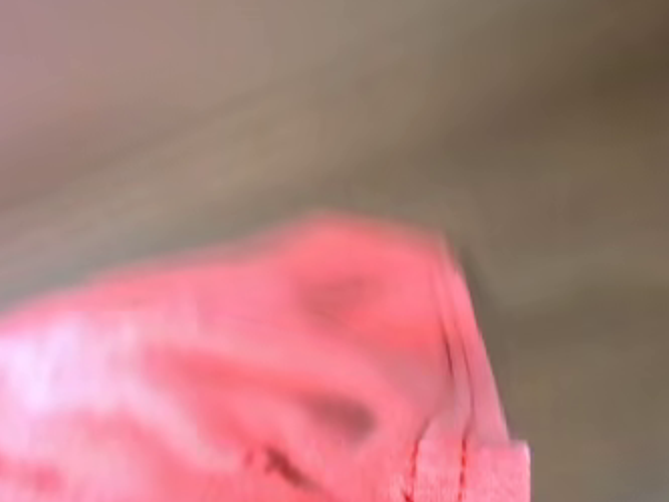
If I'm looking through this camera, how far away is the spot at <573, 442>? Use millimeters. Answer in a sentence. The distance from the camera to the spot at <573, 442> is 413 mm.
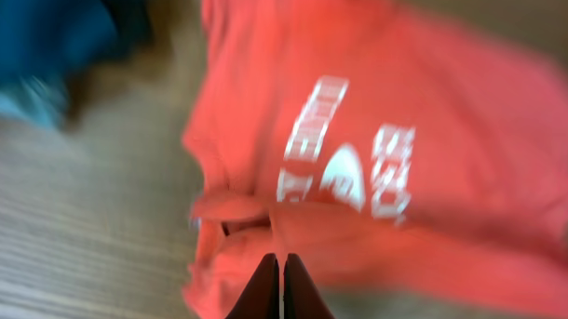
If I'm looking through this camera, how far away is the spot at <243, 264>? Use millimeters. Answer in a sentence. The distance from the camera to the spot at <243, 264> is 303 mm.
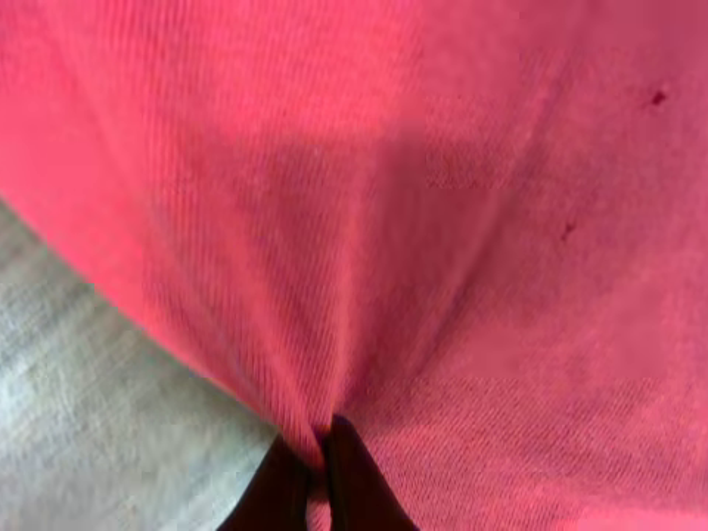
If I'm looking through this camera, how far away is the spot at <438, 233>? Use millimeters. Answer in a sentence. The distance from the camera to the spot at <438, 233> is 90 mm.
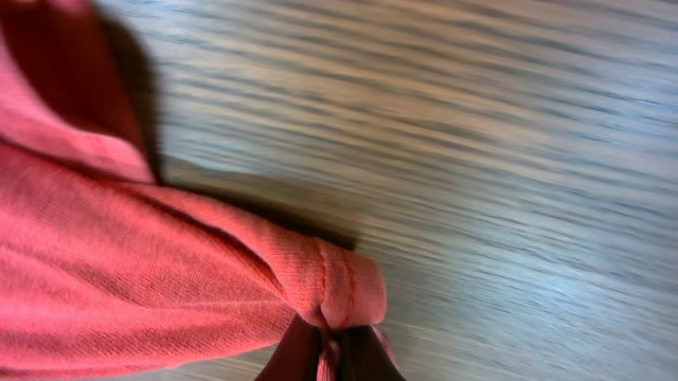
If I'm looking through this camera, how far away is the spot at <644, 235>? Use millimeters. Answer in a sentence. The distance from the camera to the spot at <644, 235> is 77 mm.
